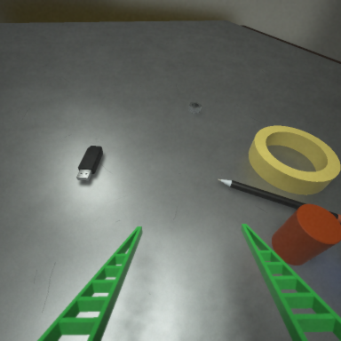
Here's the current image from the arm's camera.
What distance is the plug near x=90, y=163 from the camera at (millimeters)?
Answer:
226 mm
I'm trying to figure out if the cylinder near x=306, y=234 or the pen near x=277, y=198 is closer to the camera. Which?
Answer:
the cylinder
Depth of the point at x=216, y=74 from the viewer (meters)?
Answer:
0.449 m
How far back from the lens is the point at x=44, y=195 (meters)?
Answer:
0.207 m
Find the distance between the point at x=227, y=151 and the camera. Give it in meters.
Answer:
0.265 m
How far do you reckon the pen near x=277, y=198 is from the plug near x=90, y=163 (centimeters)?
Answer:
21.0 cm
